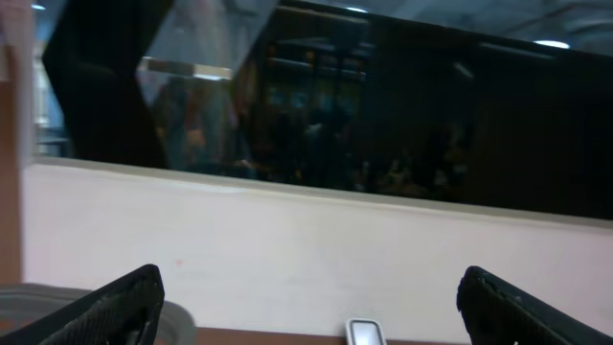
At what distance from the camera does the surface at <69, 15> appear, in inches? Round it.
26
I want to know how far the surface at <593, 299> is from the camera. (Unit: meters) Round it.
0.85
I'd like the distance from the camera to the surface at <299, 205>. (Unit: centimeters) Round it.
74
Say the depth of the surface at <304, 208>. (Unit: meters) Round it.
0.74
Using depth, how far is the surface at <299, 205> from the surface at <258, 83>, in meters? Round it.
0.30
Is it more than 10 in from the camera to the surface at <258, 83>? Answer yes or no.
yes
